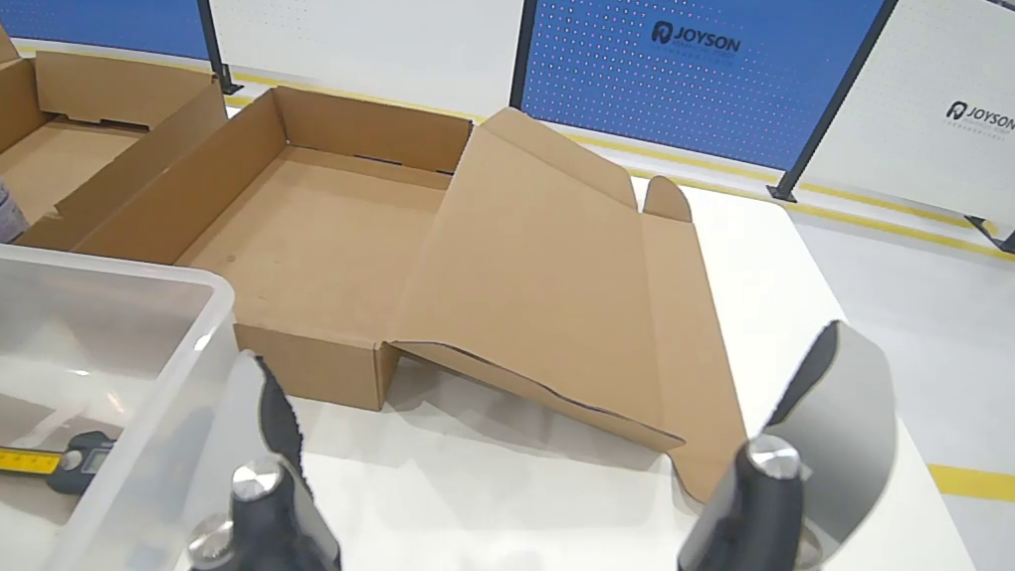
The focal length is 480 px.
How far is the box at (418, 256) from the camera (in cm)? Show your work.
Actual size ≈ 48.0 cm
Endpoints: (146, 187), (720, 334)
Size in pixels = √((720 − 146)² + (334 − 187)²) = 593 px
Distance = focal length × actual size / size in pixels = 480 × 48.0 / 593 = 38.9 cm
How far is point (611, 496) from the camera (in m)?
0.304
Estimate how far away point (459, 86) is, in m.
2.340
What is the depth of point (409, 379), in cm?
34.0
